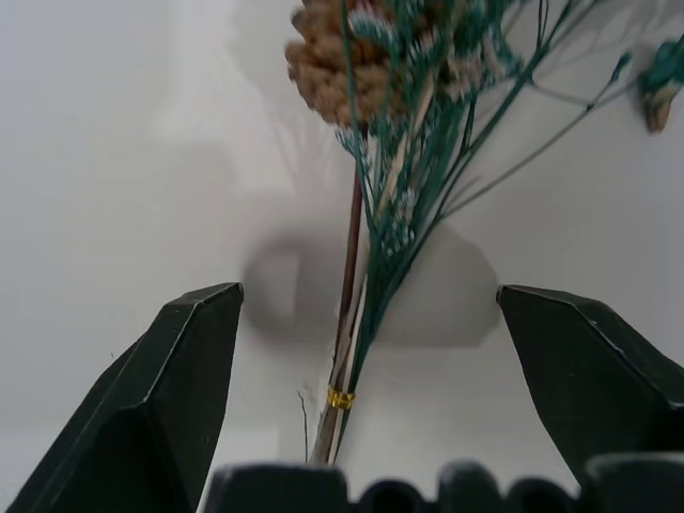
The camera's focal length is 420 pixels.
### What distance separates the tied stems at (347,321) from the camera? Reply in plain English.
The tied stems at (347,321) sits 10.9cm from the camera.

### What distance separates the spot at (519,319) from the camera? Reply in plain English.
The spot at (519,319) sits 9.7cm from the camera.

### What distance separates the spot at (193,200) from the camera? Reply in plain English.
The spot at (193,200) sits 11.5cm from the camera.

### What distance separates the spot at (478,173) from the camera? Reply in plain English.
The spot at (478,173) sits 11.2cm from the camera.

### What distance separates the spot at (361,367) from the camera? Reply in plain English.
The spot at (361,367) sits 11.0cm from the camera.

